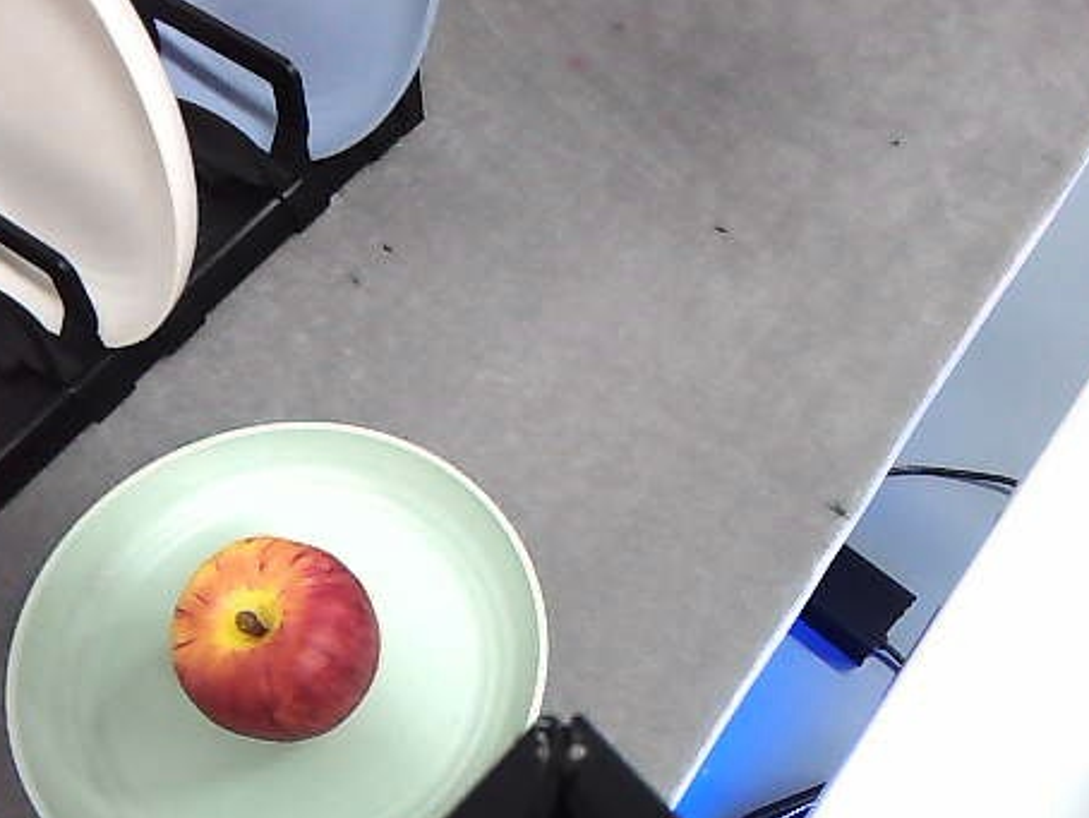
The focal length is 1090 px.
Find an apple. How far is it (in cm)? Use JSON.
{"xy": [272, 629], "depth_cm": 36.8}
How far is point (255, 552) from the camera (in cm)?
38.2
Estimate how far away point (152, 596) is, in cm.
44.1
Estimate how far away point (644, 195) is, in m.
0.54
